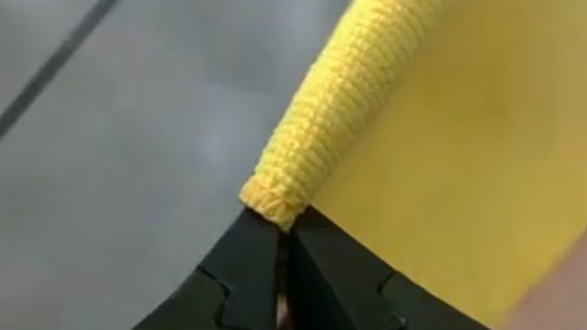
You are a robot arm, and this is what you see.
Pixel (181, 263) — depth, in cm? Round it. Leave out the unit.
141
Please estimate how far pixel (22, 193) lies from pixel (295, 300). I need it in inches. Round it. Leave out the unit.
68
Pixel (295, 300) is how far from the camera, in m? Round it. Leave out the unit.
0.09
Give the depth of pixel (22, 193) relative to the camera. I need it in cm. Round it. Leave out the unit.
159
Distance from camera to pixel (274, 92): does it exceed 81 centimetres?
yes
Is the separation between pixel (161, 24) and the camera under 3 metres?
yes
